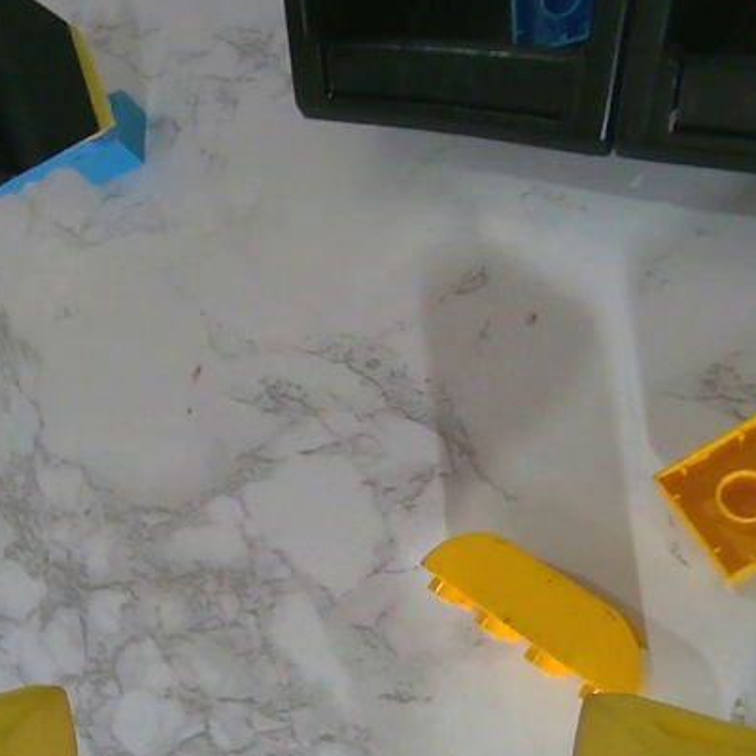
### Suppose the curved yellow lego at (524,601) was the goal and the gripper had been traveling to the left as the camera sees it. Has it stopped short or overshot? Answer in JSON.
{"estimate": "overshot"}

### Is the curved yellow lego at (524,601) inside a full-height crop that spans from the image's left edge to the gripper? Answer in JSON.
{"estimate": "no"}

